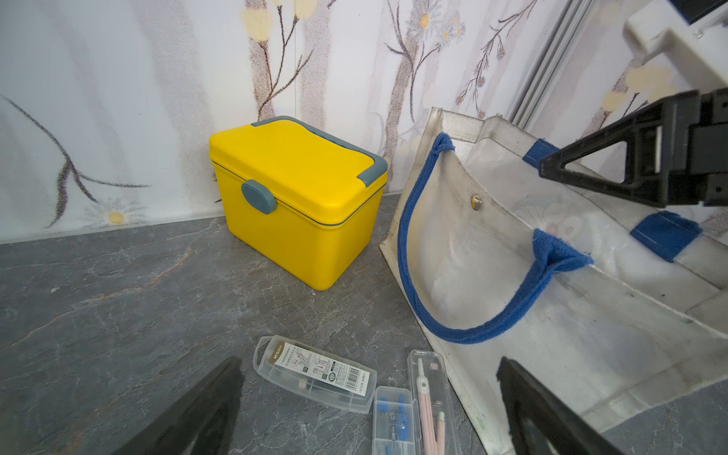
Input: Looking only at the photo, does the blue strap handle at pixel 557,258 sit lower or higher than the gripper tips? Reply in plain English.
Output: The blue strap handle at pixel 557,258 is higher in the photo.
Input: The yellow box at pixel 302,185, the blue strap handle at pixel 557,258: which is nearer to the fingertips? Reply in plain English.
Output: Relative to the fingertips, the closer of the yellow box at pixel 302,185 and the blue strap handle at pixel 557,258 is the blue strap handle.
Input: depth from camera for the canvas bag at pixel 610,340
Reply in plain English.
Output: Relative to the camera, the canvas bag at pixel 610,340 sits at a depth of 16.6 centimeters.
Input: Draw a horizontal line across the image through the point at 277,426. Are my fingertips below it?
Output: No.
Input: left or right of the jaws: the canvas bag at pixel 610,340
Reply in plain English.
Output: For alignment with the canvas bag at pixel 610,340, the direction of travel is right.
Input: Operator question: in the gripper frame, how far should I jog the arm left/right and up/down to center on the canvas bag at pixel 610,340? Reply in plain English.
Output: In gripper coordinates, pointing the fingers straight at the canvas bag at pixel 610,340 calls for a shift of 15.7 centimeters right and 5.0 centimeters down.
